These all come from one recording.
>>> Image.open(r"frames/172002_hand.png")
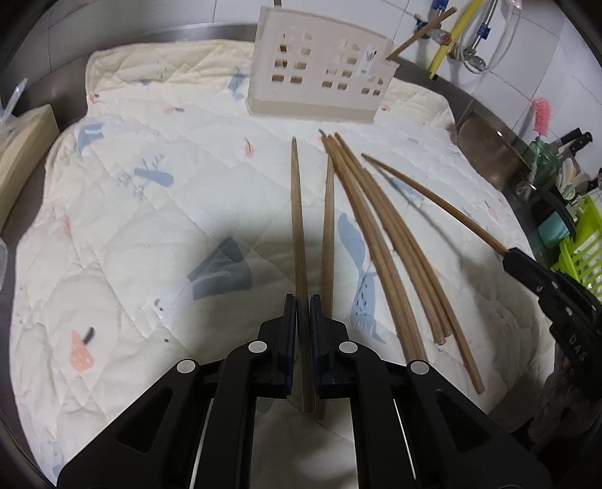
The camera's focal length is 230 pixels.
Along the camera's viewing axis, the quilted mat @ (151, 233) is 5.5 inches out.
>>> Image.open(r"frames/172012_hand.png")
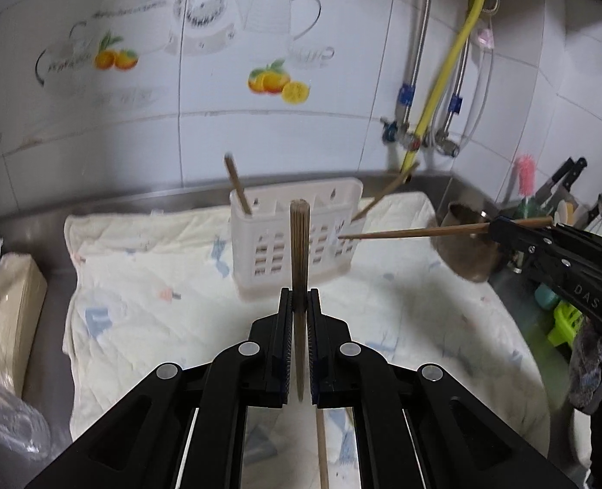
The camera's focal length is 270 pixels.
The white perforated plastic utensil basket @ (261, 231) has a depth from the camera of 11.8 inches.
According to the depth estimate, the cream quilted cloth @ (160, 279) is 14.2 inches from the camera.
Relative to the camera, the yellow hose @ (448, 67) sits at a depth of 14.0 inches.
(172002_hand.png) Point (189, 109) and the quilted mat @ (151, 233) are 7.6 inches apart.
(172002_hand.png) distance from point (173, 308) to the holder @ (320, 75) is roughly 10.9 inches
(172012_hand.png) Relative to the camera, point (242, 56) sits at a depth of 11.6 inches.
